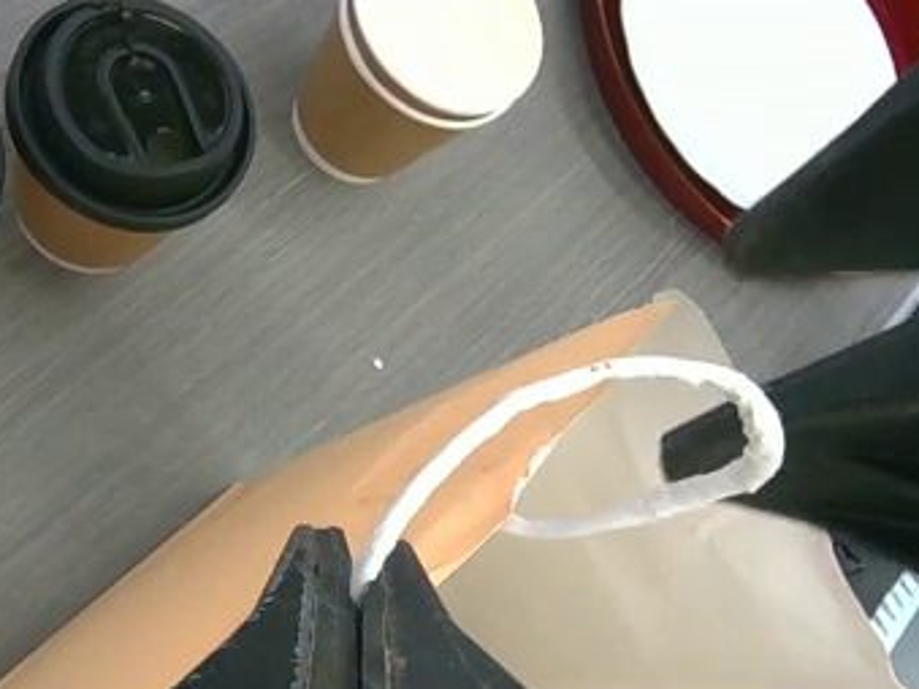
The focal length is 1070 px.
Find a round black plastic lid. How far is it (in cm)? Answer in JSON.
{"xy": [131, 115], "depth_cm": 37.0}
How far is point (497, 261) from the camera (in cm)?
55.1
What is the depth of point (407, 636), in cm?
10.0
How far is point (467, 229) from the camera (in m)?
0.547
